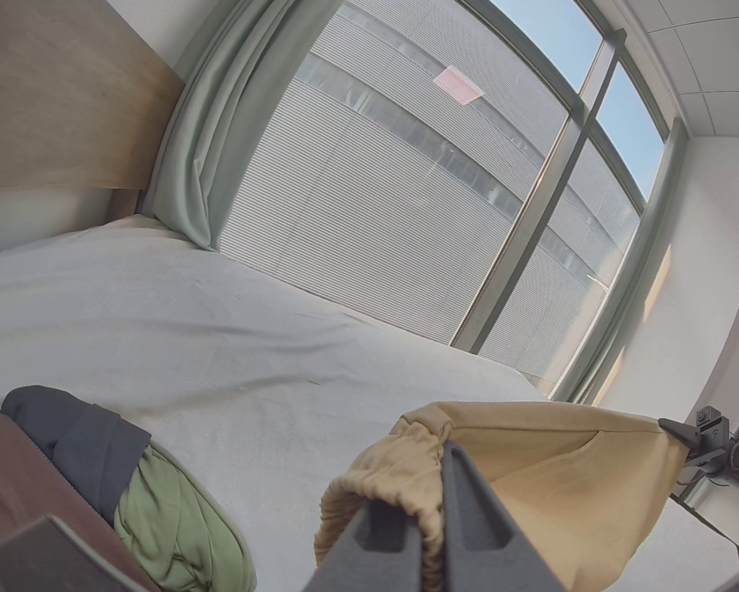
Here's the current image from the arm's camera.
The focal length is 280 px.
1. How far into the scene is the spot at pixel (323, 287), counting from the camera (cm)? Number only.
122.9
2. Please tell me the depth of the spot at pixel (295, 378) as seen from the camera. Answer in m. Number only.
0.509
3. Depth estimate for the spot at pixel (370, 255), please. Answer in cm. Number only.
125.0
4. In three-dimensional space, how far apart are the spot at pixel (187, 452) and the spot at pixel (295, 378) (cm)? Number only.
25.6
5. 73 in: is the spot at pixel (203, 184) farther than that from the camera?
no
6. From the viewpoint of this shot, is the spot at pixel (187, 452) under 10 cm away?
no
